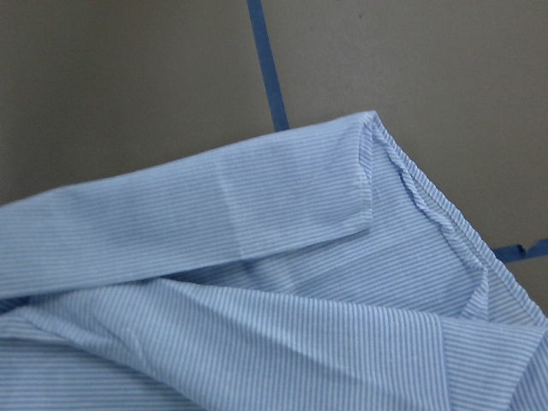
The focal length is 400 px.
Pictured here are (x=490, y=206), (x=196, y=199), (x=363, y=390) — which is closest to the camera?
(x=363, y=390)

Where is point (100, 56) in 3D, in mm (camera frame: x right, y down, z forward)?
(-124, -105, 282)

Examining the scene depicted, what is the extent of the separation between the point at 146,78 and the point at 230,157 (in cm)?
10.0

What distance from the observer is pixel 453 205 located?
24.6 cm

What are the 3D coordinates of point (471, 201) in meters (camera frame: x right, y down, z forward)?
(0.125, -0.002, 0.251)

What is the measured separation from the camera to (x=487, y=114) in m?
0.267

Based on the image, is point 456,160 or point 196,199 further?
point 456,160

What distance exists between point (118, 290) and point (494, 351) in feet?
0.652

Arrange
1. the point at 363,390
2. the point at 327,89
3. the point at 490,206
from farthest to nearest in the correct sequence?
the point at 327,89, the point at 490,206, the point at 363,390

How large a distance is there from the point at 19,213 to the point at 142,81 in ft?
0.389

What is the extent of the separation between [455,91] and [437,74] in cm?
1.7

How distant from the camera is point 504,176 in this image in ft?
0.838

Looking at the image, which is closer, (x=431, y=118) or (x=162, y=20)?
(x=431, y=118)

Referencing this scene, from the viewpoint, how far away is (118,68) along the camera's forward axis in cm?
27.9

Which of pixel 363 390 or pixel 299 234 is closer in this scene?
pixel 363 390

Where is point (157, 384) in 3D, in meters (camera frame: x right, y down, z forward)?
(-0.063, 0.096, 0.210)

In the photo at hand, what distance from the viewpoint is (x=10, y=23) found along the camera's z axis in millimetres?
290

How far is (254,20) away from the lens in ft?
0.947

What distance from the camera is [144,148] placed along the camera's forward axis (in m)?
0.263

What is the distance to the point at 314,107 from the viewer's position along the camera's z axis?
0.887 feet

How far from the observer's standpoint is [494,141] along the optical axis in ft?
0.860

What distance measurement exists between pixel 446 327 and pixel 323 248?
0.252 ft

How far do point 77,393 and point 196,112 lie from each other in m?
0.181
